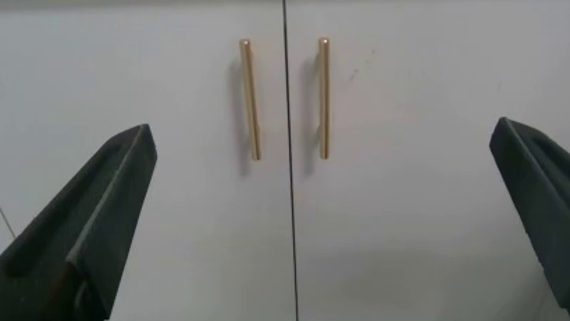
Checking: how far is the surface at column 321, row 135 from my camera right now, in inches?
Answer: 20.3 inches
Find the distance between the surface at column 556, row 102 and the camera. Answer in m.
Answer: 0.513 metres
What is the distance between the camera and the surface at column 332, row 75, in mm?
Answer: 492 millimetres
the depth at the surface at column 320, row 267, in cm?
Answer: 67.3 centimetres
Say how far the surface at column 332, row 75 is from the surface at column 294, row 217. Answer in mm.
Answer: 212 millimetres
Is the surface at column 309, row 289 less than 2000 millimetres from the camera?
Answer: Yes
